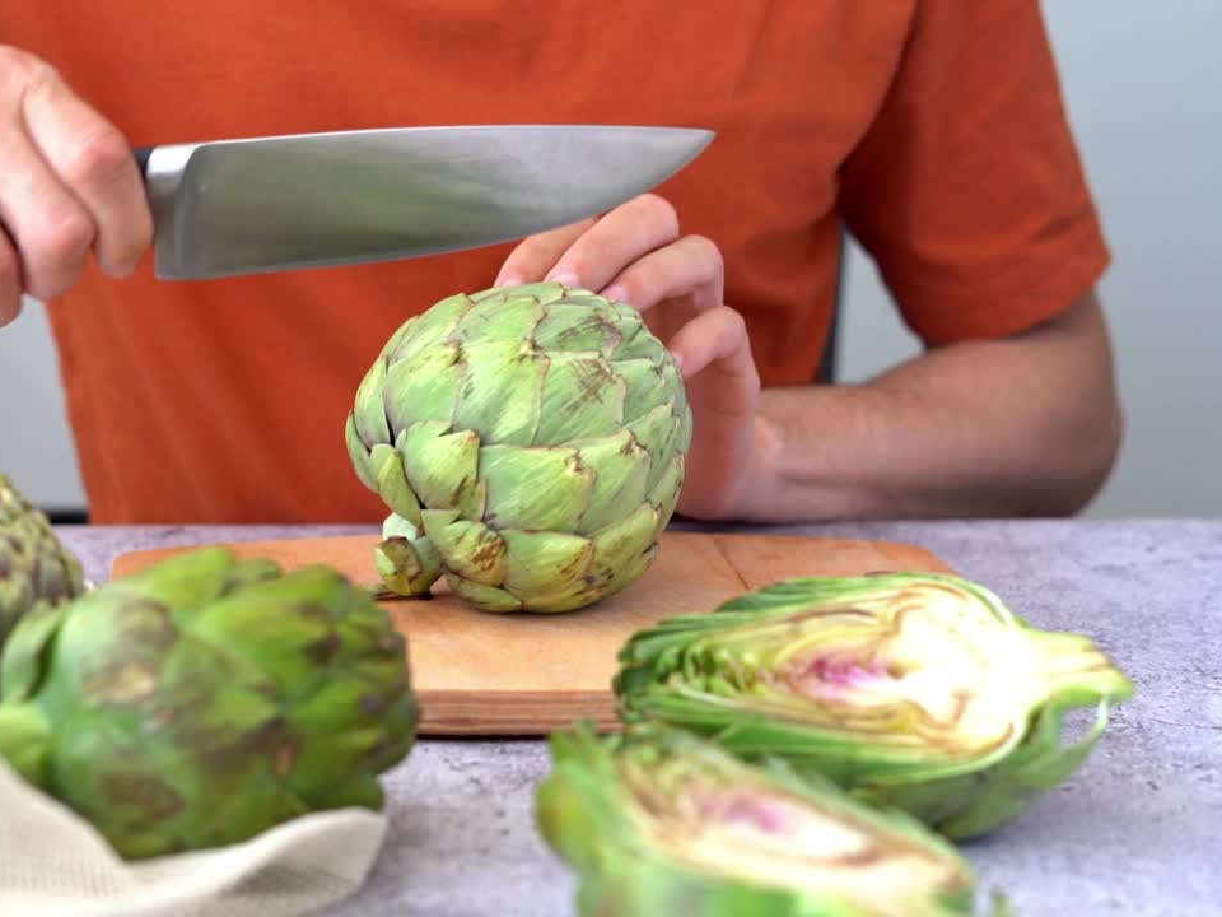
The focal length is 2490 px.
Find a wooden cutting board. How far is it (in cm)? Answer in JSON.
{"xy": [568, 643], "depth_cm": 77.4}
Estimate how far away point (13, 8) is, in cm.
104.5
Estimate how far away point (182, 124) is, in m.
1.039
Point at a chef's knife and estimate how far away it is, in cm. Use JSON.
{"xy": [376, 190], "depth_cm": 85.1}
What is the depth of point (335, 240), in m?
0.862
